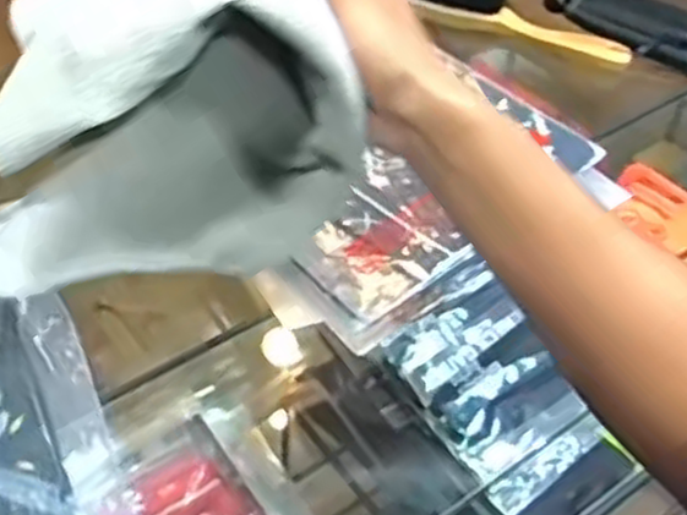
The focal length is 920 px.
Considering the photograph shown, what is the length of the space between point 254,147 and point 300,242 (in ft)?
0.241

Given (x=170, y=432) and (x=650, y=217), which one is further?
(x=650, y=217)

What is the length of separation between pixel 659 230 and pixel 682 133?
15.57 inches

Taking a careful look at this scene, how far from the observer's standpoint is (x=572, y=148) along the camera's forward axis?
678 millimetres

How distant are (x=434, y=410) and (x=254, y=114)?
16.56 inches

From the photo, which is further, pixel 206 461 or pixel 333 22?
pixel 206 461

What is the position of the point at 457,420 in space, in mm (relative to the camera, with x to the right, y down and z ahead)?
(99, 141, 854)

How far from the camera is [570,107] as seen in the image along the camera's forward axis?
1.458m

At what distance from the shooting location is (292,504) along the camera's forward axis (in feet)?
3.121

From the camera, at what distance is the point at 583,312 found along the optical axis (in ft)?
1.583

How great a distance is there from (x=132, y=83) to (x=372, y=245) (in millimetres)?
236

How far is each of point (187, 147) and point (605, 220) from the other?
0.224 meters

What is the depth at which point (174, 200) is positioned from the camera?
52.7cm

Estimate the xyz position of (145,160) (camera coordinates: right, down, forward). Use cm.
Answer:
(-11.0, -5.4, 50.3)

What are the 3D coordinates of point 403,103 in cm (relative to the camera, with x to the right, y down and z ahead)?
(3.0, -7.7, 45.6)

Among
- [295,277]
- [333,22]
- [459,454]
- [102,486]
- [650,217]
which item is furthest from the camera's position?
[650,217]

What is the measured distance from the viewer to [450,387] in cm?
86.2

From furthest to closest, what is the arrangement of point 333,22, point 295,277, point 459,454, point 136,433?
point 136,433
point 459,454
point 295,277
point 333,22

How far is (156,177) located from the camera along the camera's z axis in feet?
1.683

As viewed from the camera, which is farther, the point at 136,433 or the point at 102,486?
the point at 136,433

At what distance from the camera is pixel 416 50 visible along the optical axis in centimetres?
44.9

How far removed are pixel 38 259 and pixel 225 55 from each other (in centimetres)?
15.4

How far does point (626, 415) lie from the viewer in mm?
496
